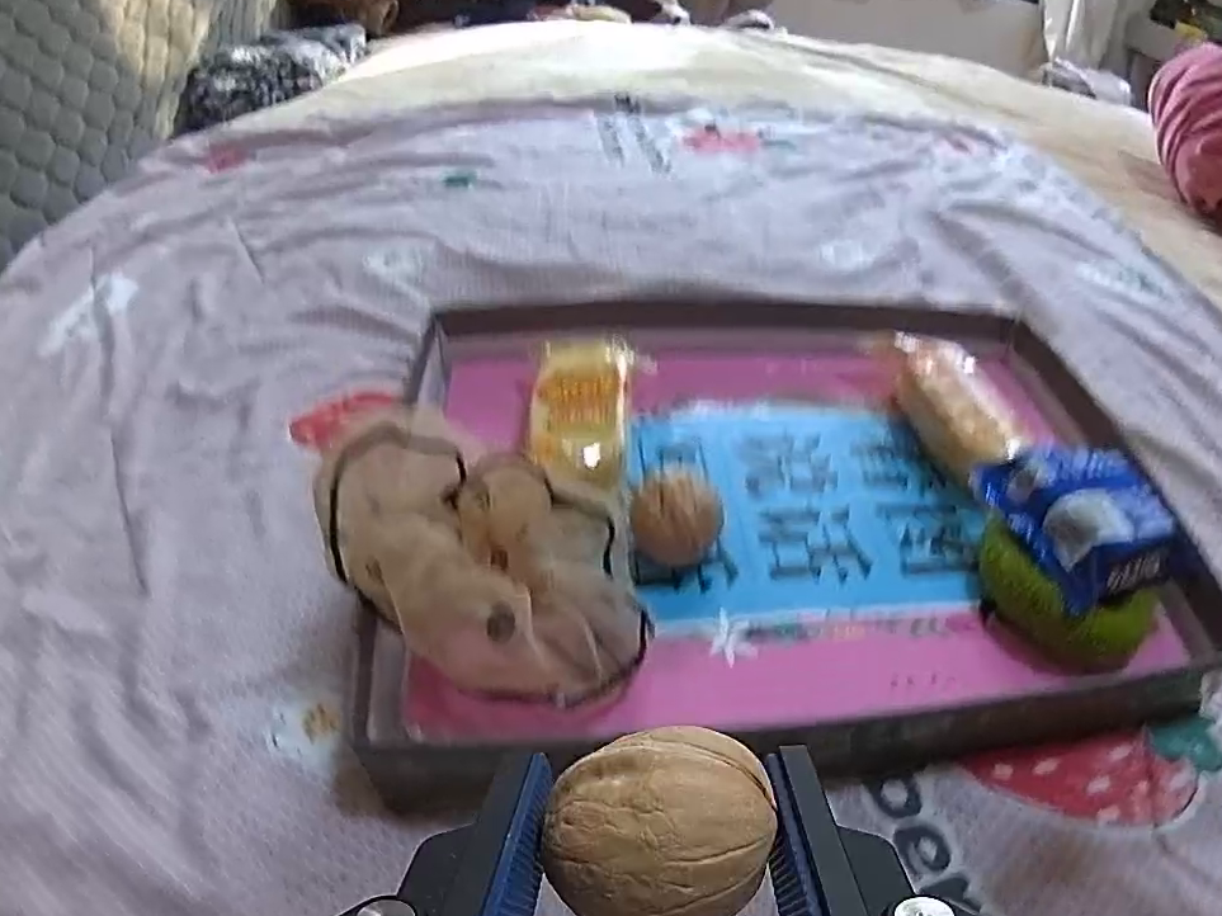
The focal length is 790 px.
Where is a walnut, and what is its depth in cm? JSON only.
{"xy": [657, 835], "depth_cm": 9.5}
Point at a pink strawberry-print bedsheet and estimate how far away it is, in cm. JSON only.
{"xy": [80, 485], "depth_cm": 28.6}
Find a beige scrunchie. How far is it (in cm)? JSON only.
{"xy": [472, 571], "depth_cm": 21.0}
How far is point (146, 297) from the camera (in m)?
0.400
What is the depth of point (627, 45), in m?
1.071
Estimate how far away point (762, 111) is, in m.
0.717
